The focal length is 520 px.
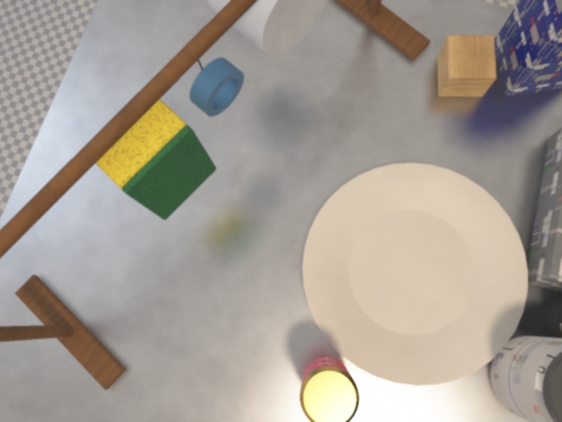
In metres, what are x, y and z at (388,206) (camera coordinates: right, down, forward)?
(0.127, -0.005, 0.610)

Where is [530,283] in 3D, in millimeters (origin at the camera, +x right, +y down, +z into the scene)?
(281, 82, 581)

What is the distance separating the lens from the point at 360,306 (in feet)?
1.937

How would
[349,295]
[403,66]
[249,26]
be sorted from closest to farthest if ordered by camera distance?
[249,26], [349,295], [403,66]

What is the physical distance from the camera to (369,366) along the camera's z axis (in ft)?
1.845

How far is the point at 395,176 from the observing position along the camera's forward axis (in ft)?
1.988

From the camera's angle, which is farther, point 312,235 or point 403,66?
point 403,66

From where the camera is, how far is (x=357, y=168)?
0.628 metres

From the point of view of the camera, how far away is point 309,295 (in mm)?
581

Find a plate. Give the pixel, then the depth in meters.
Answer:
(415, 274), 0.594 meters

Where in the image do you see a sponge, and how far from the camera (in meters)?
(158,162), 0.392 meters

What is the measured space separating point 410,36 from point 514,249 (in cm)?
28.8

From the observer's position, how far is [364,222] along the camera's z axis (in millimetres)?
608

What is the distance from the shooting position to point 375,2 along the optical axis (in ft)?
2.063

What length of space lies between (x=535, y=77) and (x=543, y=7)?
0.092 meters

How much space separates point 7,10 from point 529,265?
1.536 meters

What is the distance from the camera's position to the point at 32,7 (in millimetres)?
1484

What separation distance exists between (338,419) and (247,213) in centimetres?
26.8
